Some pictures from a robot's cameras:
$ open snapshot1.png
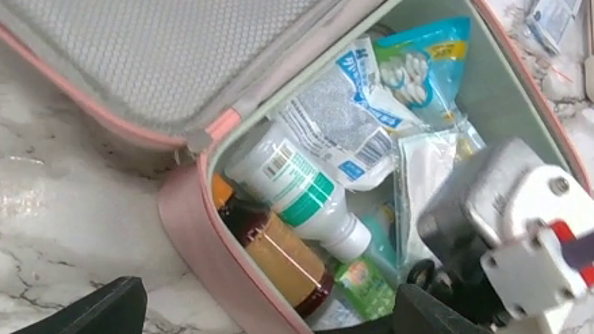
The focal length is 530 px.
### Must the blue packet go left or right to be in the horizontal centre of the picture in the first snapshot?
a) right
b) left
b

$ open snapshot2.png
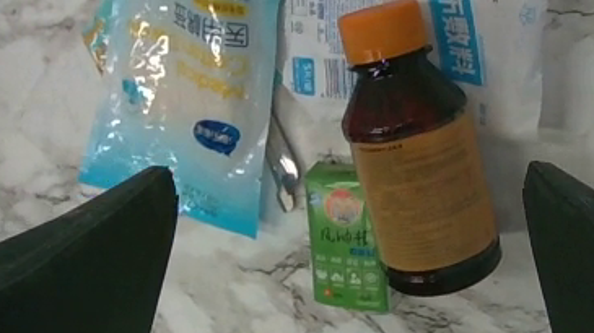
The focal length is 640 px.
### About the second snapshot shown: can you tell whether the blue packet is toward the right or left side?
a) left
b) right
a

